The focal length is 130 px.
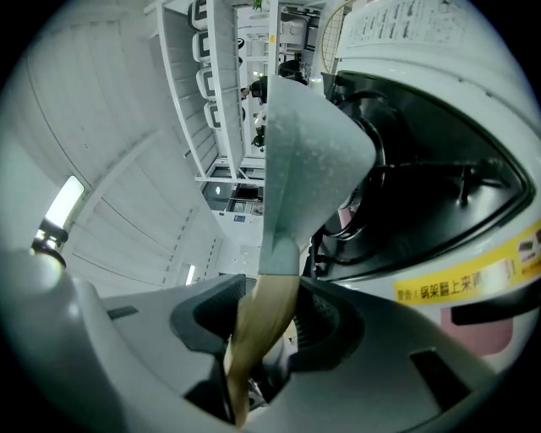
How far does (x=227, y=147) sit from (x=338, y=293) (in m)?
1.42

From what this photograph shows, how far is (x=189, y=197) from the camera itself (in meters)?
2.63

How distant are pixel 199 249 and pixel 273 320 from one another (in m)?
3.85

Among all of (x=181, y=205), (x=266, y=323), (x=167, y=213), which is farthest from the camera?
(x=181, y=205)

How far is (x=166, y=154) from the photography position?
1731mm

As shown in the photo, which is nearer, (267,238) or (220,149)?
(267,238)

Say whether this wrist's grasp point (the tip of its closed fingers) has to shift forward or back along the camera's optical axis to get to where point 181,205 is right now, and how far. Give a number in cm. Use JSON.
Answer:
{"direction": "forward", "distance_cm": 230.3}

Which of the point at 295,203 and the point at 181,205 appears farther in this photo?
the point at 181,205

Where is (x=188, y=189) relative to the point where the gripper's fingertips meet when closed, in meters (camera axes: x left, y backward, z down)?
(1.804, -2.403, -0.631)

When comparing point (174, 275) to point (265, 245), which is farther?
point (174, 275)

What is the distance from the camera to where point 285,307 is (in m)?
0.07

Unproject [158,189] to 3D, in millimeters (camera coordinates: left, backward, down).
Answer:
(1905, -1749, -461)

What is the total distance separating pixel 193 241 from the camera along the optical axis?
9.739 feet

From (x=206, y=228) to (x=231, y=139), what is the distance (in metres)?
3.04

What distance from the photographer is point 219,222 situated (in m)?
4.69

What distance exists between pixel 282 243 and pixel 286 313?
0.146 ft

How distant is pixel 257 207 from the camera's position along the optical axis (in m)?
4.81

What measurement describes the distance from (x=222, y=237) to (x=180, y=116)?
4.06 meters

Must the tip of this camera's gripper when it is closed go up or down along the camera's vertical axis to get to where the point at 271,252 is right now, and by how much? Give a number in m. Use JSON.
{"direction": "up", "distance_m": 0.030}

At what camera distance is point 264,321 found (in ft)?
0.21

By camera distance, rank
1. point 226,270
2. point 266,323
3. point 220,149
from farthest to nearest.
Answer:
1. point 226,270
2. point 220,149
3. point 266,323

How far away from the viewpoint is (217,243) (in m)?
4.28

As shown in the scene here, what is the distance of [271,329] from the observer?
0.208 feet

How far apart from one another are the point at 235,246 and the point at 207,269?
1.21m

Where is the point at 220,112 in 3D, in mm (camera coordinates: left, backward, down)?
(429, -876, -890)

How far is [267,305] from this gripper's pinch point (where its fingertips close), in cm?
4.0

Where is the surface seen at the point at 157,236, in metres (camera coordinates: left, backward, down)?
(1.979, -1.808, 0.357)
